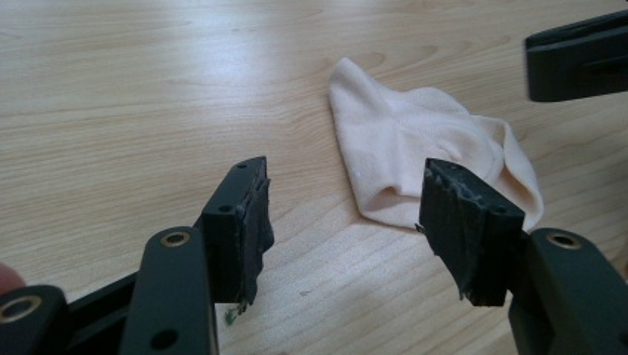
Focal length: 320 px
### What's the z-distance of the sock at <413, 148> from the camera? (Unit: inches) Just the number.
6.5

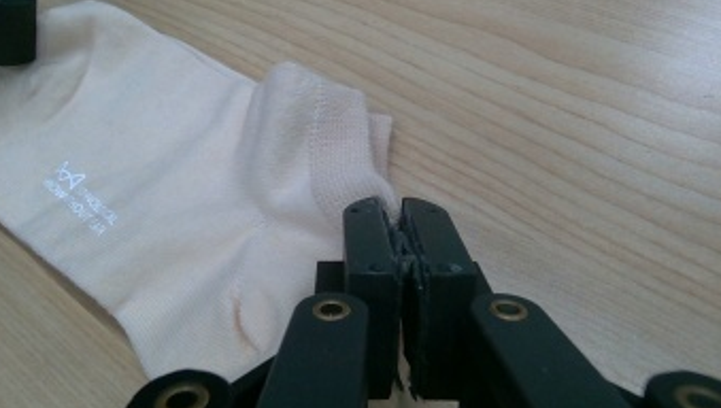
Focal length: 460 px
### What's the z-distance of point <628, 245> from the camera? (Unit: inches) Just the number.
4.8

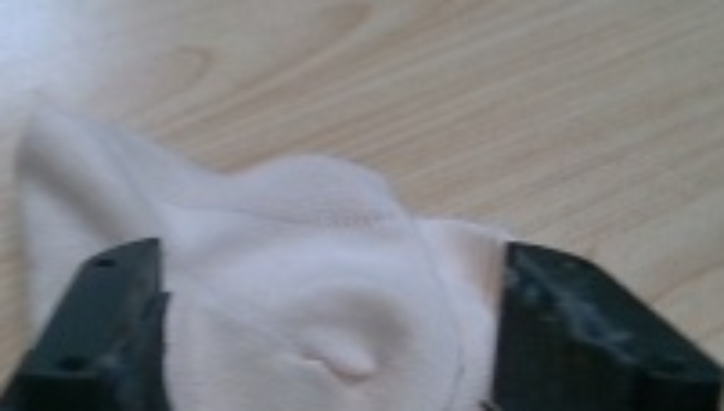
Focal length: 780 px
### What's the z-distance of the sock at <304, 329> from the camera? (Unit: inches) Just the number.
5.5

